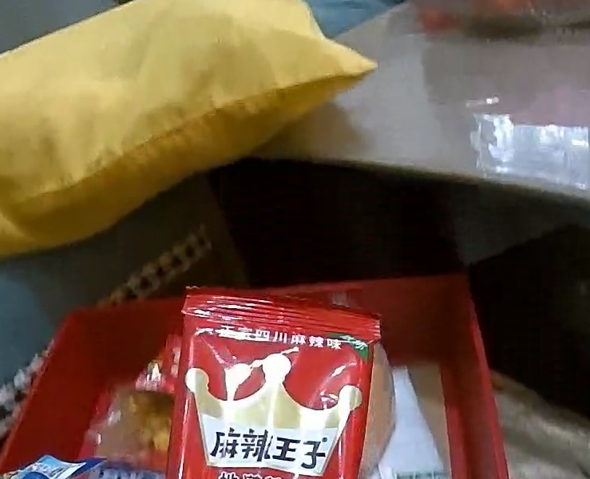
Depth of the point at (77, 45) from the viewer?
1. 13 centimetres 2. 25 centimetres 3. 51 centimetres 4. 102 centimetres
3.
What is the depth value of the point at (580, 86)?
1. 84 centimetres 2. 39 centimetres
2.
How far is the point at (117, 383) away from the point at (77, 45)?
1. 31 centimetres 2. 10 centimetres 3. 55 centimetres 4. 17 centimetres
1.
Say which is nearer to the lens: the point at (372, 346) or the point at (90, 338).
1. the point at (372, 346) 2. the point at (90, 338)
1.
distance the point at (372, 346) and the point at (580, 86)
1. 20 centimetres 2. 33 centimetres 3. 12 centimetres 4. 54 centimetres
2.
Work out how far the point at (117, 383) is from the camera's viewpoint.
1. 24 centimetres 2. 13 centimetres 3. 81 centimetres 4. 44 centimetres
4.
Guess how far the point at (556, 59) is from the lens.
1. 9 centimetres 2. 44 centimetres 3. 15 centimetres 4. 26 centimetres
2.
